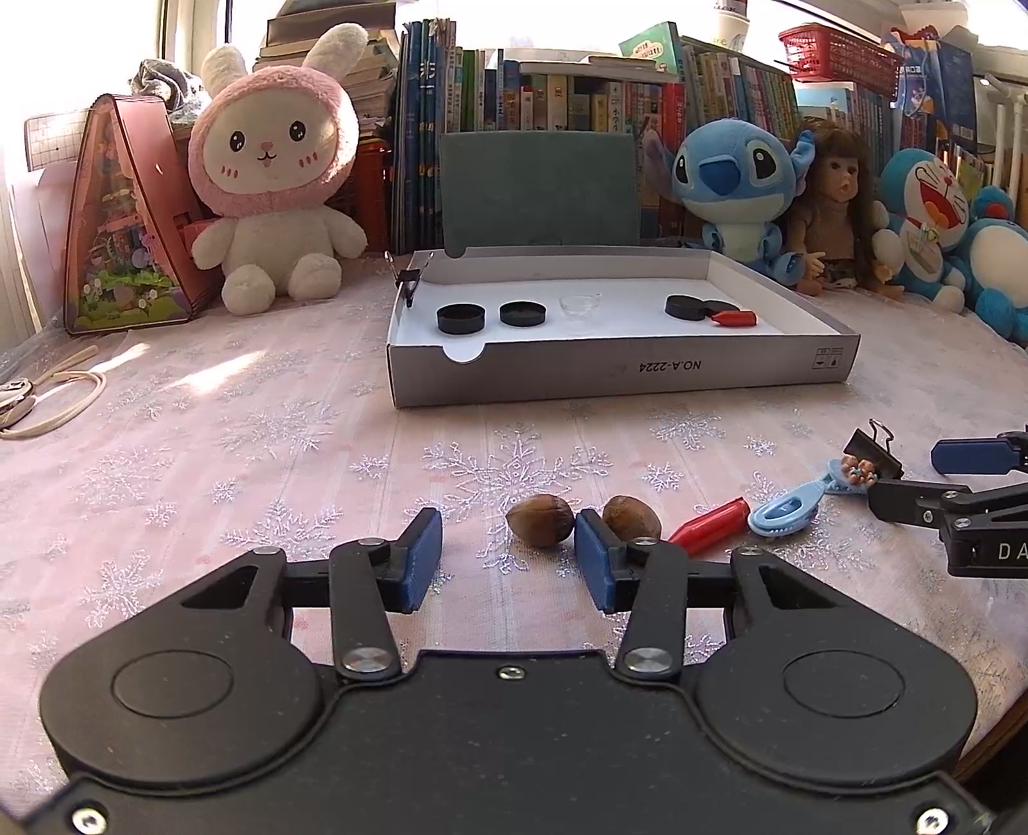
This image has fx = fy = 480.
Suppose the robot picks up the black binder clip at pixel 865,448, then the nut at pixel 540,520. Which way does its hand move between the picks, left or right?
Answer:
left
To shift the view from the nut at pixel 540,520 toward the black binder clip, should the camera pan right or left?
Answer:
right
